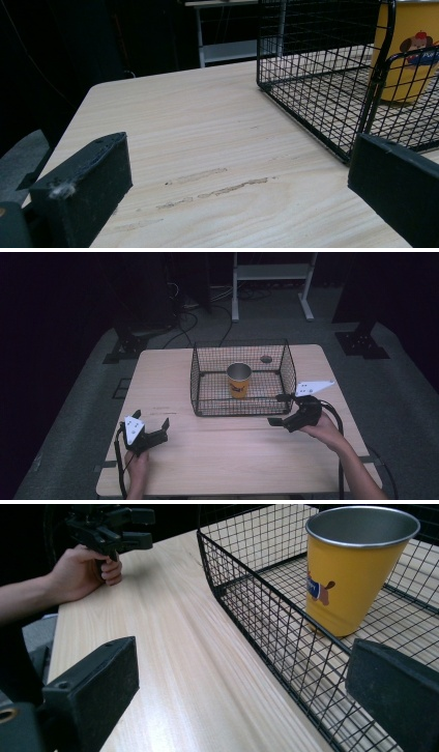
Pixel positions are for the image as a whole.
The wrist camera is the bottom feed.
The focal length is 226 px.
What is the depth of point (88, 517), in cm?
33.5
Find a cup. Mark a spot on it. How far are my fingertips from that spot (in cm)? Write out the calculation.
Where the fingertips would meet: pixel (237, 640), depth ≈ 11.2 cm
Cup: pixel (353, 571), depth ≈ 18.4 cm
Ahead = object depth − fingertip depth = 18.4 − 11.2 = 7.2 cm
Right of the fingertips ≈ 10.2 cm
Down from the fingertips ≈ -5.3 cm
Straight-line distance = √(ahead² + right² + down²) = √(7.2² + 10.2² + (-5.3)²) = 13.6 cm
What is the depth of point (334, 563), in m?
0.19
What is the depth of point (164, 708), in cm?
23.0
